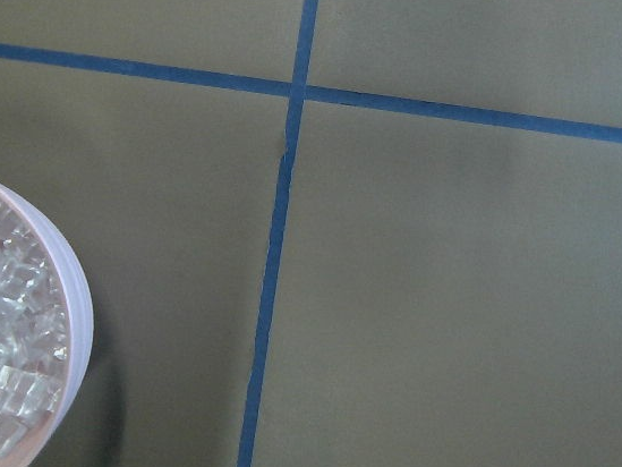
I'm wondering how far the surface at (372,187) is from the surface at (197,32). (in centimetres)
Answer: 16.3
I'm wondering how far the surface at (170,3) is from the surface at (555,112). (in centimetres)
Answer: 27.8
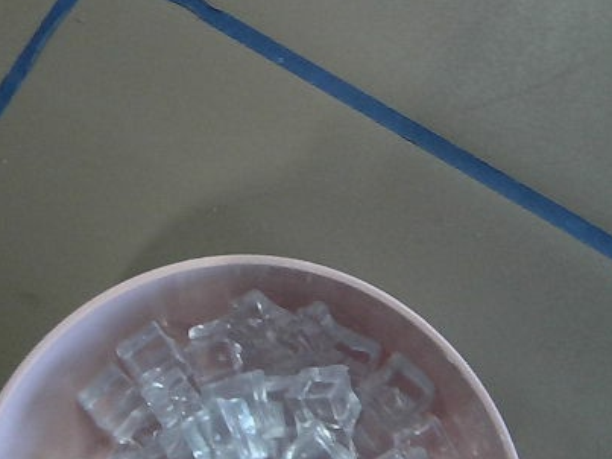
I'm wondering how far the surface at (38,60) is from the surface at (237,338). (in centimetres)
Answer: 18.8
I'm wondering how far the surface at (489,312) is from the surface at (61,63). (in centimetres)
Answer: 25.5
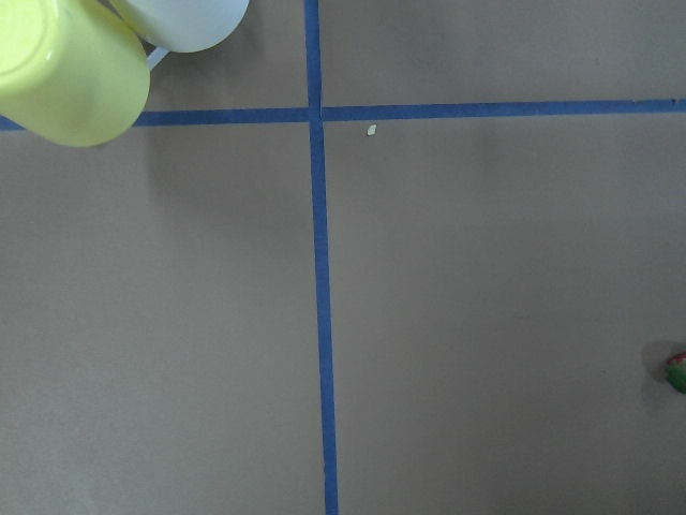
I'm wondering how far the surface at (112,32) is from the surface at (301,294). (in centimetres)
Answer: 19.9
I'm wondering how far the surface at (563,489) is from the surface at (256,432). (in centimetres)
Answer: 24.2
